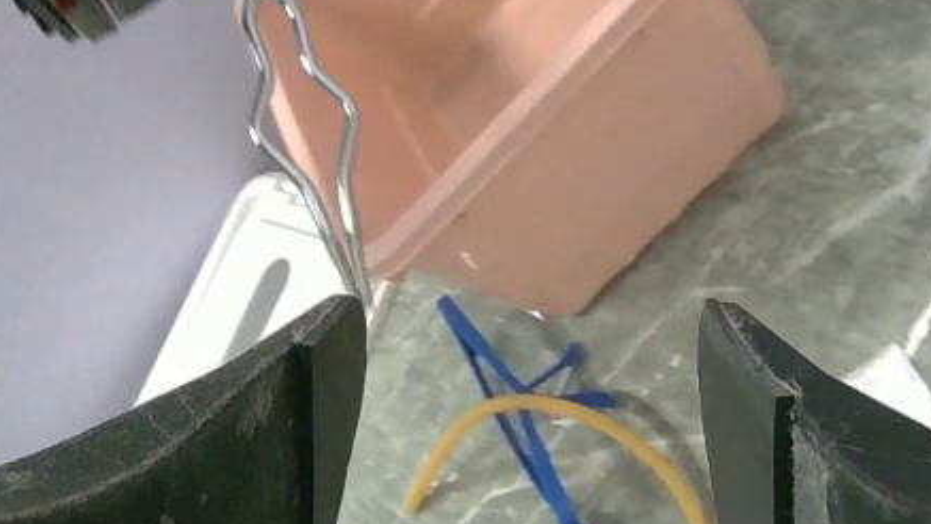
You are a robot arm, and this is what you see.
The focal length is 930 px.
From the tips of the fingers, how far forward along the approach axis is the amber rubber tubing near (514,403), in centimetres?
13.2 centimetres ahead.
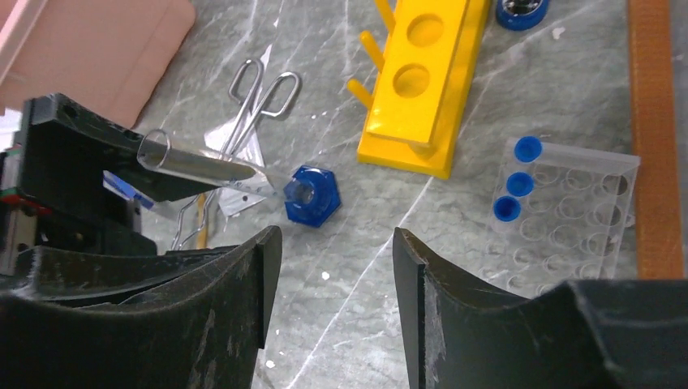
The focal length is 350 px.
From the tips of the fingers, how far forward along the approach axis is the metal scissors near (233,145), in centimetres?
18.2 centimetres ahead.
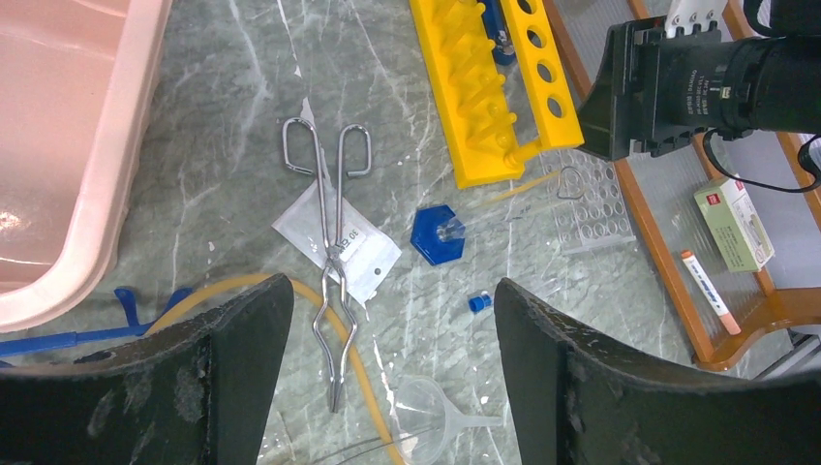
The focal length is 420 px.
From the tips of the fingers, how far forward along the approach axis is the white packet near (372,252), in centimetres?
13.2 centimetres ahead.
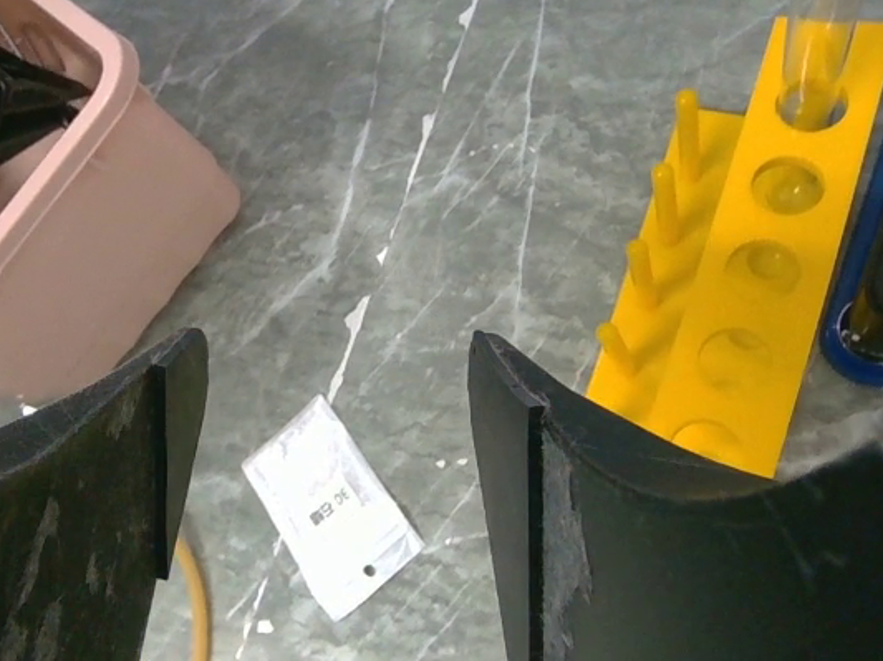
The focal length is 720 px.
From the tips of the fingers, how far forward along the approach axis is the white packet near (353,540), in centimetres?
3.9 centimetres ahead.
